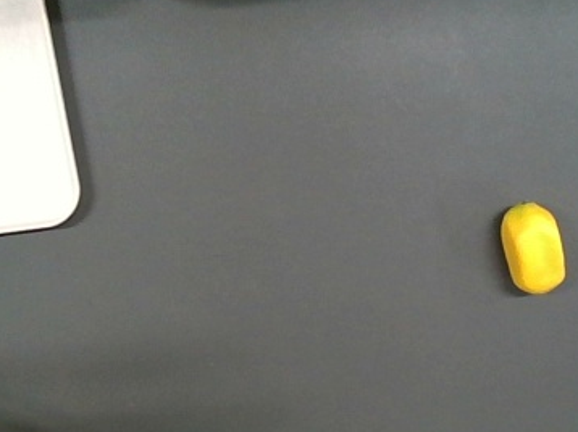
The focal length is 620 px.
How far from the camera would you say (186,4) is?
0.544 meters

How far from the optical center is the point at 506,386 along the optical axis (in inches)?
22.34

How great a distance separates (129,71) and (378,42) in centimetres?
21.4

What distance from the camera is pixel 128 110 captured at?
21.78 inches

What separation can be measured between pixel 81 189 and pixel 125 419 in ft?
0.713

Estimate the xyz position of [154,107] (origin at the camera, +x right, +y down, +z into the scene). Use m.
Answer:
(-0.115, -0.093, 0.552)

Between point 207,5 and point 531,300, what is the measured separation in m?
0.389

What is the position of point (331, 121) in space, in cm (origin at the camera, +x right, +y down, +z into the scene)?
(3.8, -8.1, 54.9)

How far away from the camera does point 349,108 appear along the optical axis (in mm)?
548

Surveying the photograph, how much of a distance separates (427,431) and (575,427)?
5.71 inches

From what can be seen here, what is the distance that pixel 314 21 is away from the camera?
542mm

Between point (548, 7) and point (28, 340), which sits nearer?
point (548, 7)

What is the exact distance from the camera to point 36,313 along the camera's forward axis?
0.571 meters

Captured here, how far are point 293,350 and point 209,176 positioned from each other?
0.175 m

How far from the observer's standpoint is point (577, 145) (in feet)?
1.792

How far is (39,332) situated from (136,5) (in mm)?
302

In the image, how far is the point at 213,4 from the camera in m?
0.543

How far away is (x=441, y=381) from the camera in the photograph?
0.568m

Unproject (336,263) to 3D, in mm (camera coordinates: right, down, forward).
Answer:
(43, 44, 561)
